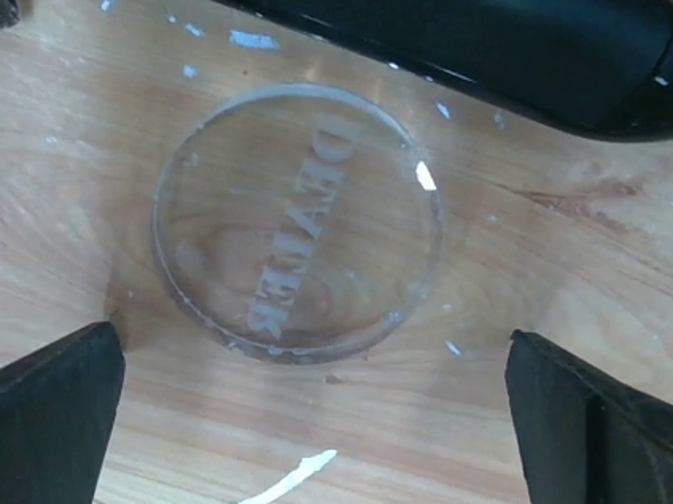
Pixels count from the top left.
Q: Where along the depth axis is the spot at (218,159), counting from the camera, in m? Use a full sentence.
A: The z-distance from the camera to the spot at (218,159) is 0.135 metres.
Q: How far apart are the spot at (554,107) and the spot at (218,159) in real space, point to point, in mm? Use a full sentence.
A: In the real scene, the spot at (554,107) and the spot at (218,159) are separated by 63 millimetres, point to point.
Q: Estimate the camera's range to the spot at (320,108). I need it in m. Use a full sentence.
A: The range from the camera to the spot at (320,108) is 0.131 metres.
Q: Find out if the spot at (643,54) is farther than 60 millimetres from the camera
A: Yes
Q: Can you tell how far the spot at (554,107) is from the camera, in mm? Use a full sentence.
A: The depth of the spot at (554,107) is 112 millimetres.
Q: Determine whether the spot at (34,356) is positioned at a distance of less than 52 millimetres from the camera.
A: No
